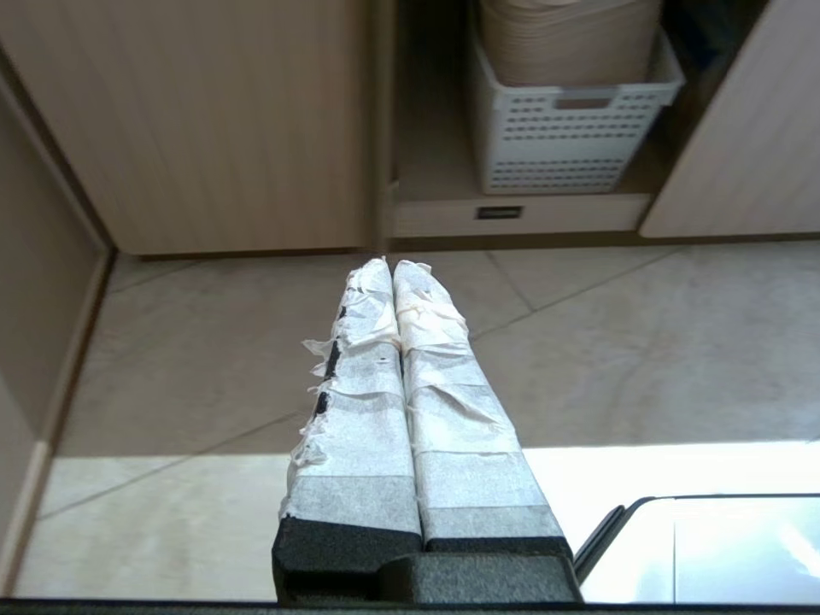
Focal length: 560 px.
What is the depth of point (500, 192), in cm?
90.1
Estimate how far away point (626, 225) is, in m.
0.888
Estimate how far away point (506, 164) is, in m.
0.856
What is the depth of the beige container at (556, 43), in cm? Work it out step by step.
True span ≈ 22.6 cm
Opposite edges: (482, 43), (652, 43)
Span in the image = 652 - 482 = 170 px
Depth = focal length · true span / span in the image = 560 · 22.6 / 170 = 74.4 cm
